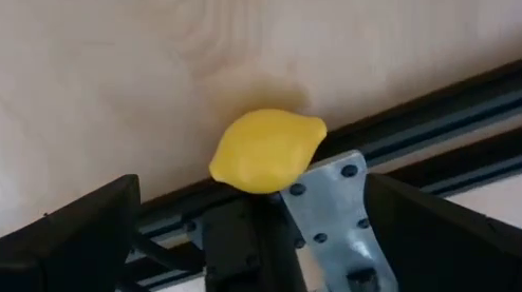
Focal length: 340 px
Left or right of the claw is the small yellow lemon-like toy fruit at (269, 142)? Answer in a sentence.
Horizontally, the small yellow lemon-like toy fruit at (269, 142) is offset from the gripper to the right.
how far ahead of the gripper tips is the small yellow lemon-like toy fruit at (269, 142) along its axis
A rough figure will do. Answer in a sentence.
The gripper's remaining advance to be level with the small yellow lemon-like toy fruit at (269, 142) is 7 cm.
